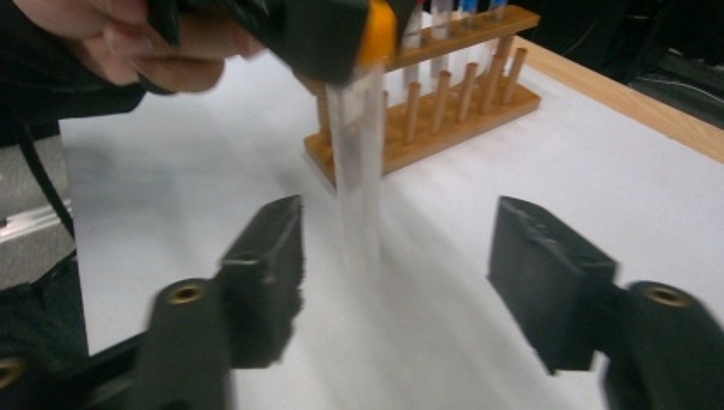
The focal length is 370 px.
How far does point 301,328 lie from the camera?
0.752 ft

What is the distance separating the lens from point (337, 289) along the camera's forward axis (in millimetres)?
248

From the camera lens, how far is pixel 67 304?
0.296 meters

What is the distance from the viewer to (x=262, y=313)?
0.072m

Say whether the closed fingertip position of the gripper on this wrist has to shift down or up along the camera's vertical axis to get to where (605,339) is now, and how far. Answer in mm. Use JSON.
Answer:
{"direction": "down", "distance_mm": 17}

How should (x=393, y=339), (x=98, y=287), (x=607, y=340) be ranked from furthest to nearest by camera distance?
(x=98, y=287) > (x=393, y=339) > (x=607, y=340)

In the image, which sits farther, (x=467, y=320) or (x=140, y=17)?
(x=467, y=320)

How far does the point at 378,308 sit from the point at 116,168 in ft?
0.886

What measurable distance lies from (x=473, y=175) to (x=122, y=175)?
0.311m

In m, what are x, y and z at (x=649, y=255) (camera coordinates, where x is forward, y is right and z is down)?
(0.264, 0.207, 0.035)

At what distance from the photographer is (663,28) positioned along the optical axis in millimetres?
1343

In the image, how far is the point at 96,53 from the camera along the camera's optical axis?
0.175 metres

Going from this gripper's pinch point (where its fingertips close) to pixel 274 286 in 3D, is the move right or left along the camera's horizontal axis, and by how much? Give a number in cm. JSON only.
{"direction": "left", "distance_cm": 2.6}

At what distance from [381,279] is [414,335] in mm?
44

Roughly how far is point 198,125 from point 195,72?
23.0cm

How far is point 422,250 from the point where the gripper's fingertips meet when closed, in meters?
0.162

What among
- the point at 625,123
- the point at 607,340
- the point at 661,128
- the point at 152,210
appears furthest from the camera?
the point at 661,128

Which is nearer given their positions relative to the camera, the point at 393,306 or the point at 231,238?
the point at 393,306

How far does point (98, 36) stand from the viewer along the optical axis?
16.6 cm

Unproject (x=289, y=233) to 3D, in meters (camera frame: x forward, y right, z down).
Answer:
(0.084, -0.016, 0.006)

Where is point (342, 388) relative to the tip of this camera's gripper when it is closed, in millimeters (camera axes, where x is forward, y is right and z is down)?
(93, -19, 93)

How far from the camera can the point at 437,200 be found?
30.2 cm

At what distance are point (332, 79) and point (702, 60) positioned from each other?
232.1cm

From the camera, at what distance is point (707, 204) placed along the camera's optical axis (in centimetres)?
29.6

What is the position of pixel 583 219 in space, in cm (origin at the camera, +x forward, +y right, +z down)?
(28.7, 17.3, 1.0)

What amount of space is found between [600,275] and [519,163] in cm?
28.8

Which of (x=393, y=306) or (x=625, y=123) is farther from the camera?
(x=625, y=123)
